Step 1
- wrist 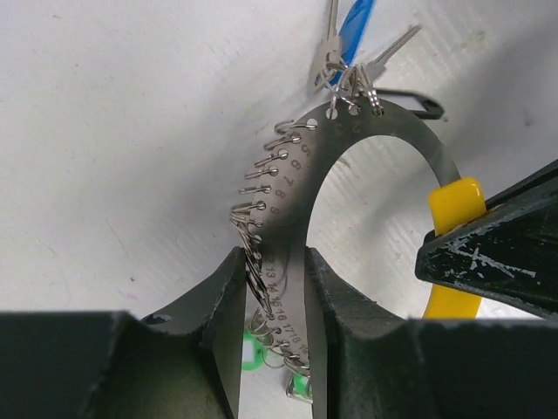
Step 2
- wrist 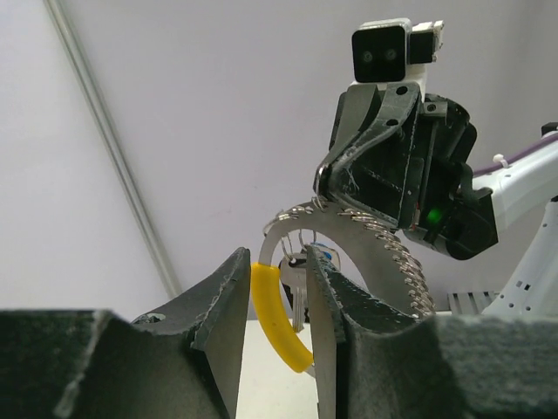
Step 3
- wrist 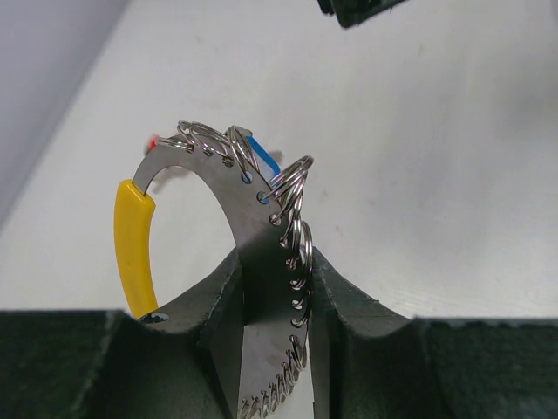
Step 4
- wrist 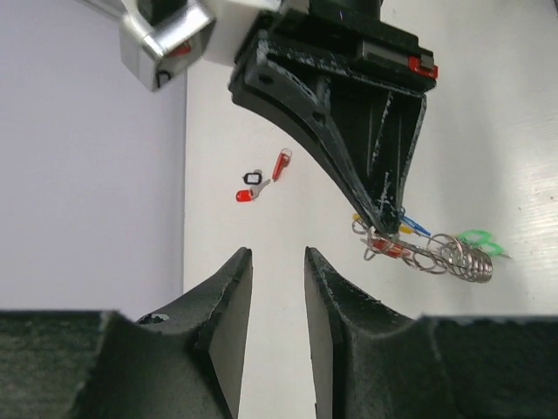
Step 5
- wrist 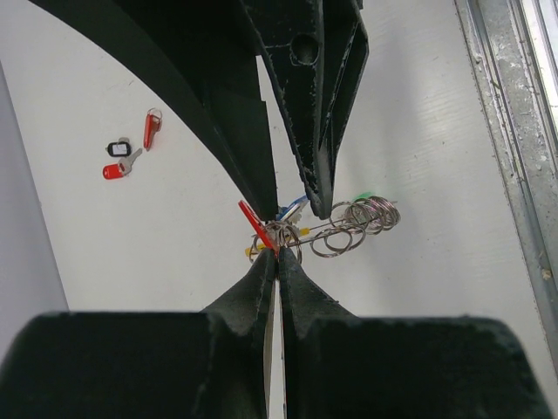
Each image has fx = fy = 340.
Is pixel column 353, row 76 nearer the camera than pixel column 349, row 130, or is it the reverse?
pixel column 353, row 76

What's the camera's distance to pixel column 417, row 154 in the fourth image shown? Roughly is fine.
44 centimeters

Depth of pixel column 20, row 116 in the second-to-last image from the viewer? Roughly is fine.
61 centimeters

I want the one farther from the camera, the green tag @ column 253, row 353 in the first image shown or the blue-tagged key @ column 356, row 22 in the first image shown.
the green tag

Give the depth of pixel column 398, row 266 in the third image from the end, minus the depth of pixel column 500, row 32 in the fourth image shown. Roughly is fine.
-9 centimeters

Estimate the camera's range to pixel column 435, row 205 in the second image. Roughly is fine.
32 centimeters

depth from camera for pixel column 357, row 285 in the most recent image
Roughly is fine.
39 centimeters

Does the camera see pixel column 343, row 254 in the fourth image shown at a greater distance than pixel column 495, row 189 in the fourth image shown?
yes

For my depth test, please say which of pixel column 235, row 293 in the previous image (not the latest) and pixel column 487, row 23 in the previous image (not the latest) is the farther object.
pixel column 487, row 23 in the previous image (not the latest)

